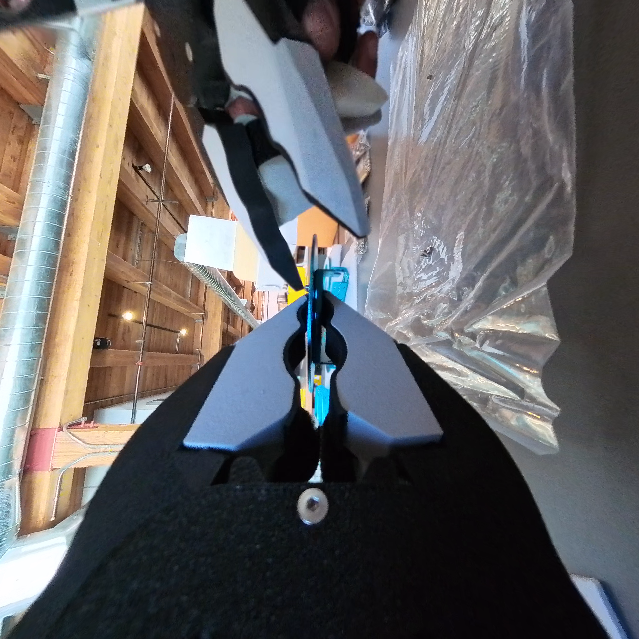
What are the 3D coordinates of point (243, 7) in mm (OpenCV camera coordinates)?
(-25, -103, 89)

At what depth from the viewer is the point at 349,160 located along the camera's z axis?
9.6 cm

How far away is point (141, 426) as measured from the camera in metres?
0.07

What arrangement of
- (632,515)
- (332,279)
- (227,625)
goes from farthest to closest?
(332,279), (632,515), (227,625)

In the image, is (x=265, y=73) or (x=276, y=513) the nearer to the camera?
(x=276, y=513)

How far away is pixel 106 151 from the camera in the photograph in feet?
9.01

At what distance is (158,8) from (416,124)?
17.4 centimetres

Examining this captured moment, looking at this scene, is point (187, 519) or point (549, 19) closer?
point (187, 519)

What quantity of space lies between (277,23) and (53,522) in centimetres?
356.7

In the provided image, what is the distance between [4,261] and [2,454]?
4.825 feet

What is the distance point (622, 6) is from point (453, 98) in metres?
0.09

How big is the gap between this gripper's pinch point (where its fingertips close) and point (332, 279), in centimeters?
31.8

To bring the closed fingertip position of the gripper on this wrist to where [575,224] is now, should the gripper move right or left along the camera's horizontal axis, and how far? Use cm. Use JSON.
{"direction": "right", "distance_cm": 8.6}

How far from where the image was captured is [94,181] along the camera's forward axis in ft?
8.64

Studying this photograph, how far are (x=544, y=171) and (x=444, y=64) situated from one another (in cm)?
13.2

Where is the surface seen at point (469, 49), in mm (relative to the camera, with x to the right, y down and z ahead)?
(83, -150, 149)

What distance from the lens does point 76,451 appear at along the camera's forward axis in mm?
2256

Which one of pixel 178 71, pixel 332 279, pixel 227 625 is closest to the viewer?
pixel 227 625

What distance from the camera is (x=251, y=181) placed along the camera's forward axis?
15.0 cm

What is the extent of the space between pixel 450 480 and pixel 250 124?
18.3cm

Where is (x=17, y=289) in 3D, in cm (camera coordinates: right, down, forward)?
(-228.5, -22.8, 203.1)

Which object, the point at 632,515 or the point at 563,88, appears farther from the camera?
the point at 563,88

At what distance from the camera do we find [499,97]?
12.6 cm

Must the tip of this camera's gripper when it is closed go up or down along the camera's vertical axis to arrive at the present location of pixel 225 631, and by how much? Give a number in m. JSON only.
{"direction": "down", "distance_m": 0.057}

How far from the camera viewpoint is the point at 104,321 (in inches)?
149.06

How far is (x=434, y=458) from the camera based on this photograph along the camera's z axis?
0.06 m

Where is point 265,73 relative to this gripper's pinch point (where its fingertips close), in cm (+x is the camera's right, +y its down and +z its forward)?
(-1.9, -7.0, -6.0)
